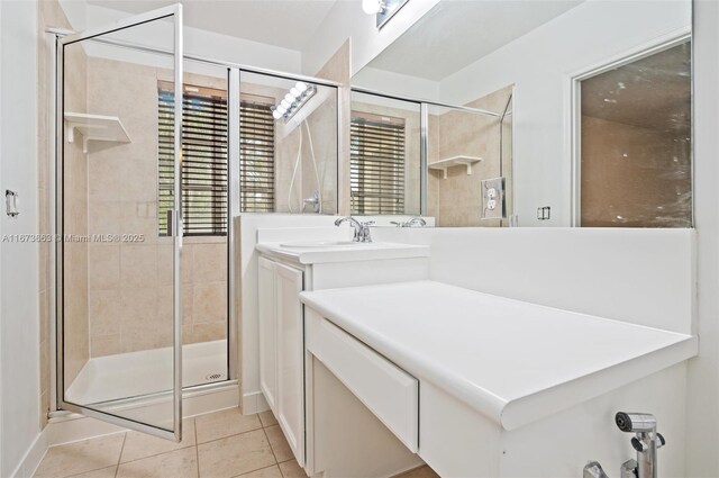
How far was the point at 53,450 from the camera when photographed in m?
1.58

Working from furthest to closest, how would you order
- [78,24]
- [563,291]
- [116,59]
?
[78,24] > [116,59] > [563,291]

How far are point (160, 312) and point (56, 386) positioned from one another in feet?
2.06

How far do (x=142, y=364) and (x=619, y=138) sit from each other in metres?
2.02

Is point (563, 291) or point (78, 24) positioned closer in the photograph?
point (563, 291)

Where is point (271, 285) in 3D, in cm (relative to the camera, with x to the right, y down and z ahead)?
(-41, 21, 163)

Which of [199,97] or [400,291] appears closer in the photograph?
[400,291]

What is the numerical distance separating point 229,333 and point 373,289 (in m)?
1.22

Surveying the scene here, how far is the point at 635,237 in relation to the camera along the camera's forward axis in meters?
0.77

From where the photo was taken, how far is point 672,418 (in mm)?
696

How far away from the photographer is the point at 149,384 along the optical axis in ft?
5.37

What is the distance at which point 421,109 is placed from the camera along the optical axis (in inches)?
59.7

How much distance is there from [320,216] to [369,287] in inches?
36.9

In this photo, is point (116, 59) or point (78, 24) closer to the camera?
point (116, 59)

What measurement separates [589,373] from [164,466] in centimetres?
170

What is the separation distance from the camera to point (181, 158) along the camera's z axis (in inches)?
61.1

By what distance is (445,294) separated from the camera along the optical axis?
1.14 m

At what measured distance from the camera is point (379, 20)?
1.85 m

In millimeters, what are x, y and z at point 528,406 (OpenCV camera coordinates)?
(220, 218, 458)

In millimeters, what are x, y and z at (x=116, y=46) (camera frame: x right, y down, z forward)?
(-1168, -923, 1687)

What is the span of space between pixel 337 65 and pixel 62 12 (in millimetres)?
1526

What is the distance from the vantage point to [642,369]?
1.97ft

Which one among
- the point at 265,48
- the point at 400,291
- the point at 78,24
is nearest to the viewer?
the point at 400,291
